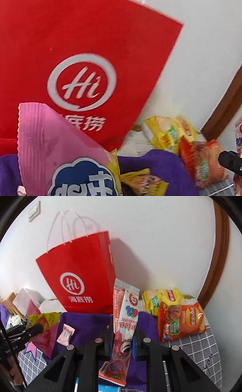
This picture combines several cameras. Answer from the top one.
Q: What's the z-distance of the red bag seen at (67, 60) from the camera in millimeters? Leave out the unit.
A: 198
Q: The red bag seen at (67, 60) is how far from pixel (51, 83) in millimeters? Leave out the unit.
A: 34
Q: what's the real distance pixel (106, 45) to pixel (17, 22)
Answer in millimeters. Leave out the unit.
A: 98
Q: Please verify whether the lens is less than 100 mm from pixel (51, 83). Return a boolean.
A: false
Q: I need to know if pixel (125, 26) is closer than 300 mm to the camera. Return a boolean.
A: true
